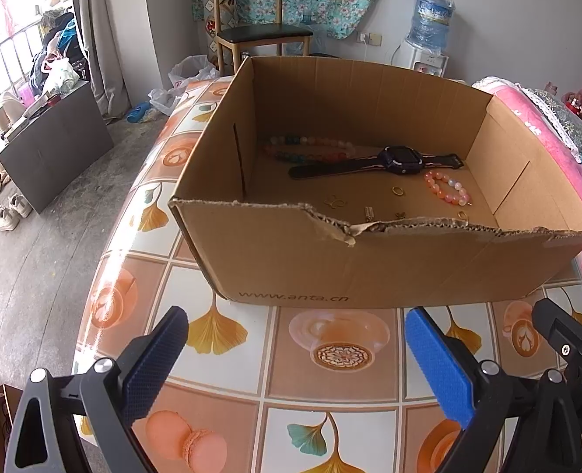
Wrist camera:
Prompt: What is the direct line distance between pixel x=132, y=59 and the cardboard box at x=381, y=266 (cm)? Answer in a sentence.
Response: As the crow flies, pixel x=132, y=59 to the cardboard box at x=381, y=266 is 169.7cm.

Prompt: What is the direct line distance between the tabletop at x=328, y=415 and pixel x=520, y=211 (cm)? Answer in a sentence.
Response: As the crow flies, the tabletop at x=328, y=415 to pixel x=520, y=211 is 27.2cm.

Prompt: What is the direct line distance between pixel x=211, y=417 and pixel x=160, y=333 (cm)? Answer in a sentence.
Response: As the crow flies, pixel x=211, y=417 to pixel x=160, y=333 is 11.1cm.

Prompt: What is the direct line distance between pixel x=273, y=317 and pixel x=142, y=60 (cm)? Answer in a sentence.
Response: As the crow flies, pixel x=273, y=317 to pixel x=142, y=60 is 162.0cm.

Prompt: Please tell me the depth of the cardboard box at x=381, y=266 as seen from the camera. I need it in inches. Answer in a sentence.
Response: The cardboard box at x=381, y=266 appears at a camera distance of 5.5in.

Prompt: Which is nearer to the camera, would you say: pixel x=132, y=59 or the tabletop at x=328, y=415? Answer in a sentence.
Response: Measured from the camera, the closer of pixel x=132, y=59 and the tabletop at x=328, y=415 is the tabletop at x=328, y=415.

